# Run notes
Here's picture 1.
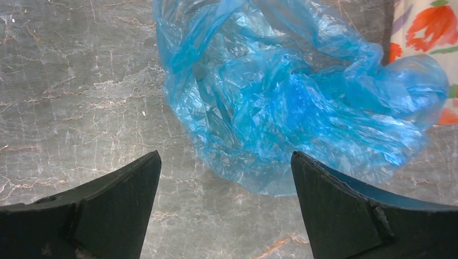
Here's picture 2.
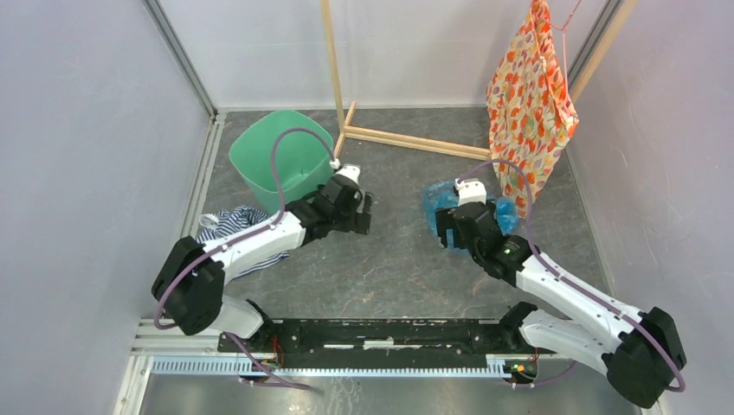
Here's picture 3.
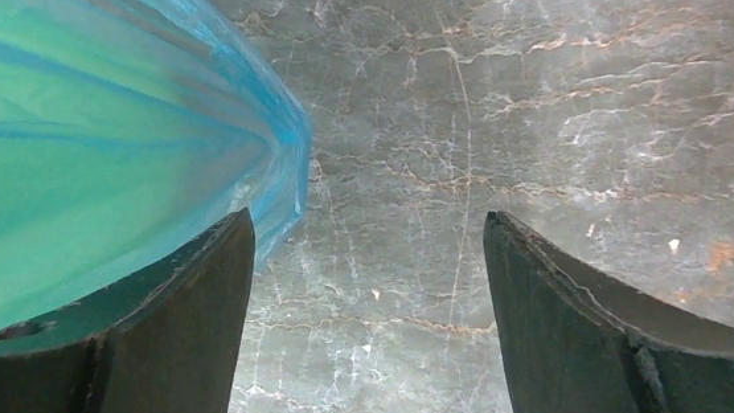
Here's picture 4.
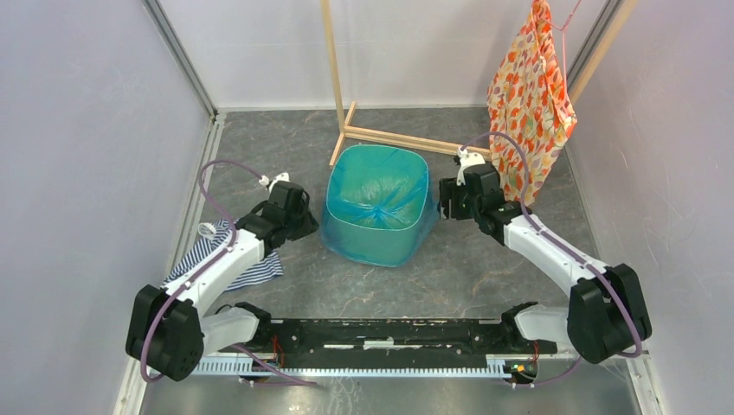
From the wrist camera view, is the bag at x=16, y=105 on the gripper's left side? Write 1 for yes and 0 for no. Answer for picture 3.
1
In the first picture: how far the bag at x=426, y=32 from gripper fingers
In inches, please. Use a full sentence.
The distance separating the bag at x=426, y=32 from the fingertips is 7.6 inches.
